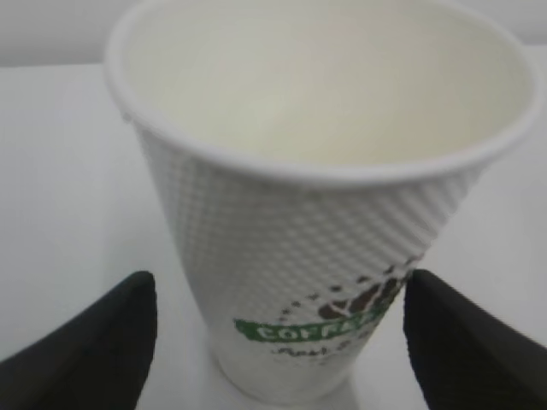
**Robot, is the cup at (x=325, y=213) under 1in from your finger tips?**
No.

